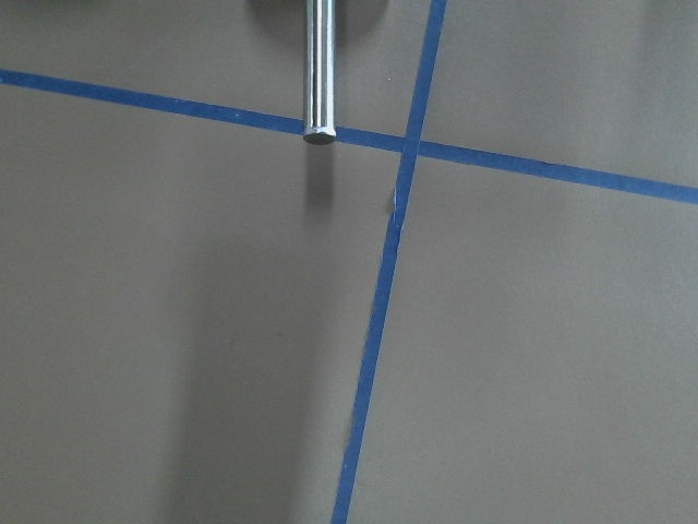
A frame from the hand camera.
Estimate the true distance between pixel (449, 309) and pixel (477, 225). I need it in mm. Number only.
58

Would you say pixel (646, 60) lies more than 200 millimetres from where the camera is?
Yes

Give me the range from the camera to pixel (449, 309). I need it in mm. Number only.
333

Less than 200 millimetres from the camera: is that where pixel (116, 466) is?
No

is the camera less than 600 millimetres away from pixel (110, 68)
Yes

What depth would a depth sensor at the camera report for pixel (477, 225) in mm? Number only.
332

